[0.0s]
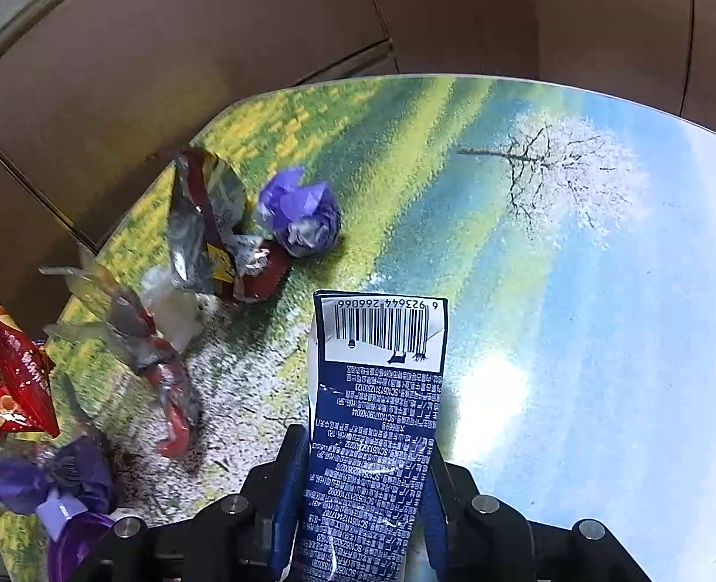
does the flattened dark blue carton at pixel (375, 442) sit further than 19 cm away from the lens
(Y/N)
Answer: N.
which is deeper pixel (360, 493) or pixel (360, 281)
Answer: pixel (360, 281)
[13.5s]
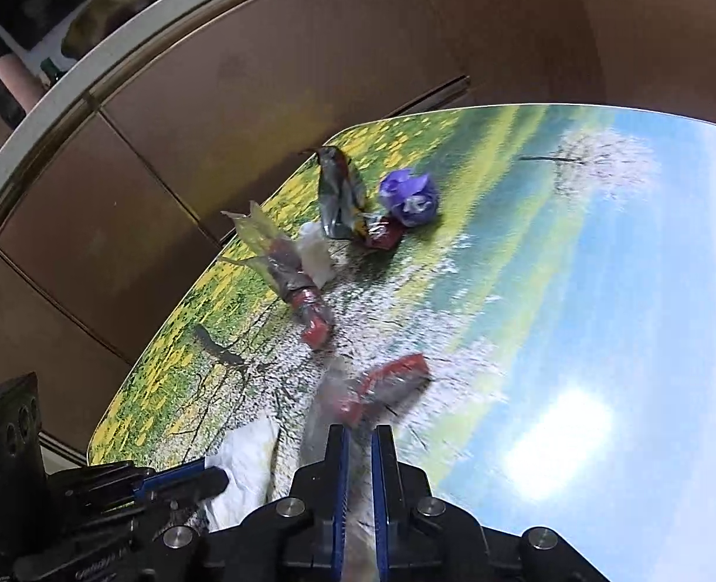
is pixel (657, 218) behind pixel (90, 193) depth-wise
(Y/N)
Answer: N.
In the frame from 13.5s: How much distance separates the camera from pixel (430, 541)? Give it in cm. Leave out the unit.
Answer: 6.7
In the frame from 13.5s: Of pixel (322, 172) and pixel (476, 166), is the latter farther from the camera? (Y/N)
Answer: Y.
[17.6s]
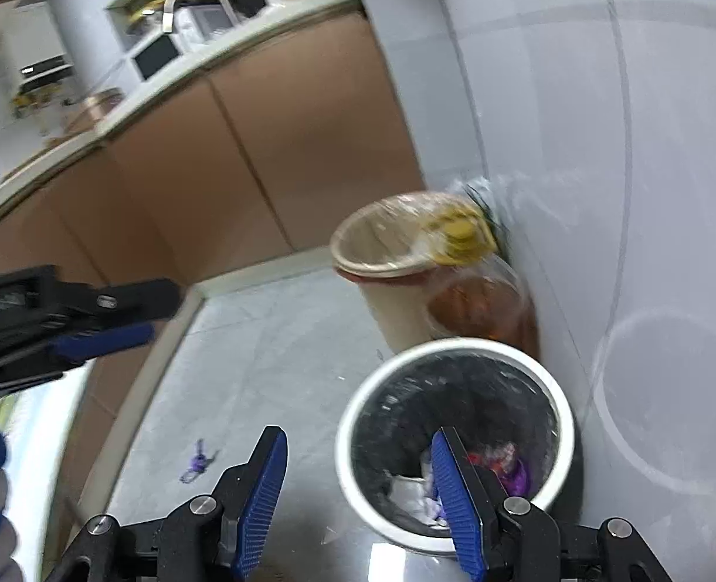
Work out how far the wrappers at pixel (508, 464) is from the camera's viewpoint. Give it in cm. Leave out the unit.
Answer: 41.0
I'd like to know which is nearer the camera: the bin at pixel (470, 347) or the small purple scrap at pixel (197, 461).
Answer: bin
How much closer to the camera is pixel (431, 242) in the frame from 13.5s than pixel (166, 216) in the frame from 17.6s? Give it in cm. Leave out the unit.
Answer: 84.4
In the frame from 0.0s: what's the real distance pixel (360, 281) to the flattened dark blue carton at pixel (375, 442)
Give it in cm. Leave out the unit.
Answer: 9.9
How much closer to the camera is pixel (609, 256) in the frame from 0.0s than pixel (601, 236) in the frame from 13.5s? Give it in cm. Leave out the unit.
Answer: 4.7
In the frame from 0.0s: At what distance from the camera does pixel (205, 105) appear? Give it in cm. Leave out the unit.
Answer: 40.8
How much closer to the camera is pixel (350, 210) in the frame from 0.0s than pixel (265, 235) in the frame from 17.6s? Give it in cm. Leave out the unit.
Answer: 91.5
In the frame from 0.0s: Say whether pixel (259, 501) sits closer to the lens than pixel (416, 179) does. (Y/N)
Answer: Y.
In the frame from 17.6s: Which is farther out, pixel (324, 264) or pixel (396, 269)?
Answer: pixel (324, 264)
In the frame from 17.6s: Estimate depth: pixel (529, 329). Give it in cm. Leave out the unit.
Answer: 49.9
